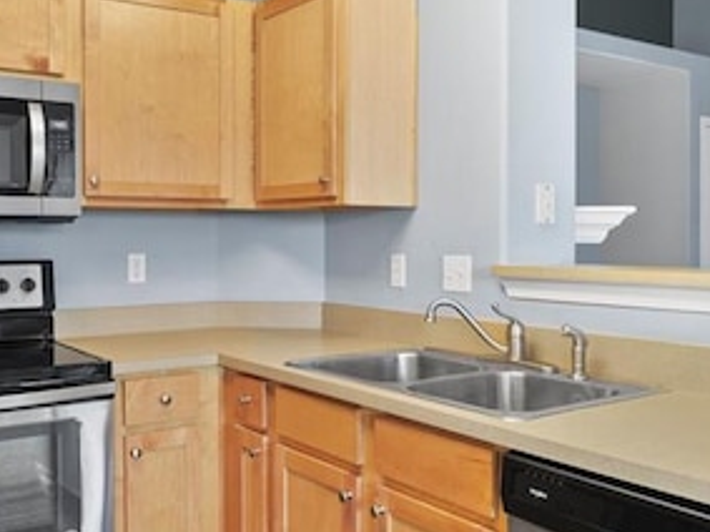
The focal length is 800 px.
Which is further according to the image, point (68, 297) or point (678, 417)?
point (68, 297)

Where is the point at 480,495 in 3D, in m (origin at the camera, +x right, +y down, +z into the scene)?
(0.25, 0.47, 1.71)

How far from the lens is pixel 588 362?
222cm

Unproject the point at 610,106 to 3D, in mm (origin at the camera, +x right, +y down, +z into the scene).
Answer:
(1722, -1101, 5703)

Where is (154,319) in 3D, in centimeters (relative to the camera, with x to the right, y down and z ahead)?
(-79, 21, 306)

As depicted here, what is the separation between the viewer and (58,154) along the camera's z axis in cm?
241

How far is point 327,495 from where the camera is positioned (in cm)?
214

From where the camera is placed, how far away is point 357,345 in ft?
9.01

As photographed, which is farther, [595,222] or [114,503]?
[595,222]

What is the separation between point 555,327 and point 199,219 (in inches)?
59.5

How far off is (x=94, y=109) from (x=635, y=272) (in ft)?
5.61

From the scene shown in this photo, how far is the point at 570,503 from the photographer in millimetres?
1522

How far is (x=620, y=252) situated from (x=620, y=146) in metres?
0.73

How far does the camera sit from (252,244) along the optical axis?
3.26 metres

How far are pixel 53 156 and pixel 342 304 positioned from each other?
1.26 metres

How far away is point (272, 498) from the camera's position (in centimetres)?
236

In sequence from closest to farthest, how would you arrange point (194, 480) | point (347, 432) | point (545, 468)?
point (545, 468), point (347, 432), point (194, 480)

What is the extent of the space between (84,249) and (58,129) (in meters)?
0.61

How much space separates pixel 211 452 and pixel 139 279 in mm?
843

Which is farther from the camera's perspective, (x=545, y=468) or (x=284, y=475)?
(x=284, y=475)

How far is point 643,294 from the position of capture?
2.12 metres

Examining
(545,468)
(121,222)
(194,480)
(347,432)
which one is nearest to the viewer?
(545,468)

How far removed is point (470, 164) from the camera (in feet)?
8.54
